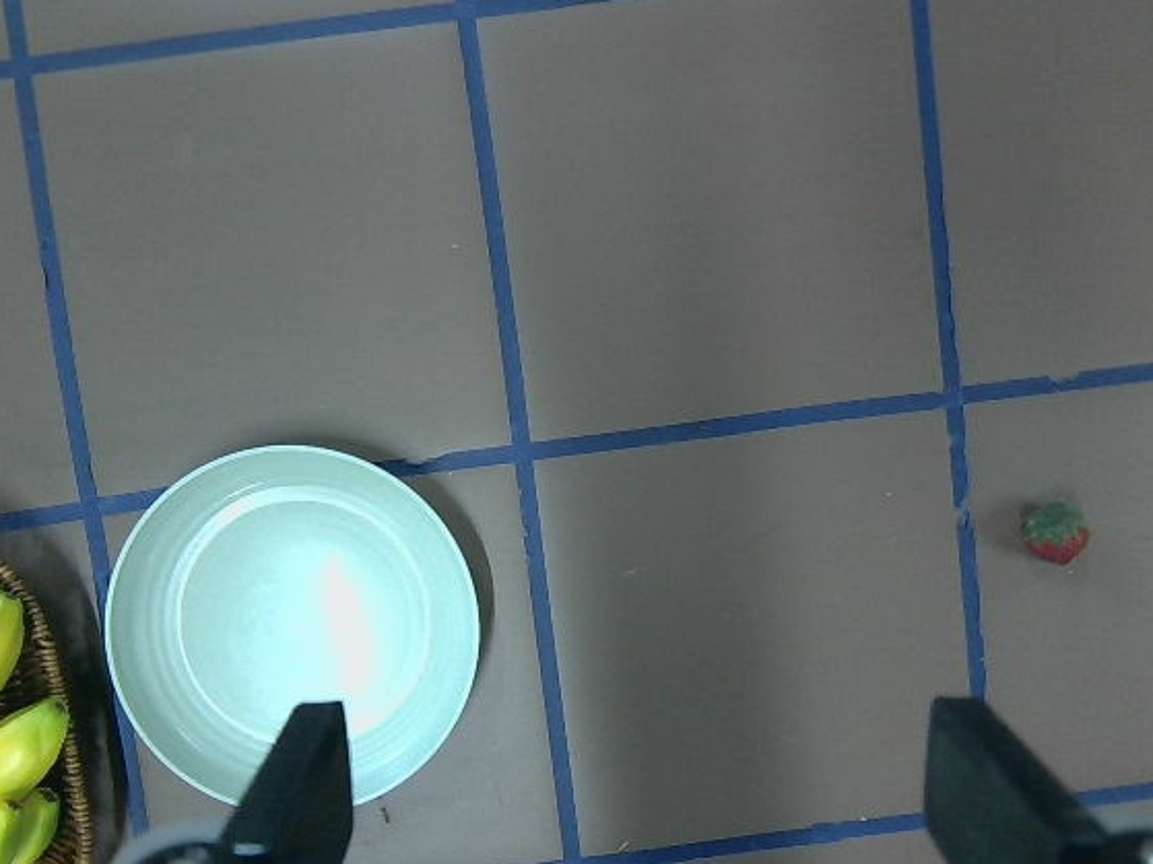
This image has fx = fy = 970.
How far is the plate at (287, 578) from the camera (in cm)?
50.5
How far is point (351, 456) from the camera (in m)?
0.522
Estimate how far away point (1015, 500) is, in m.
0.532
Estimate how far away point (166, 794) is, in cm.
53.4
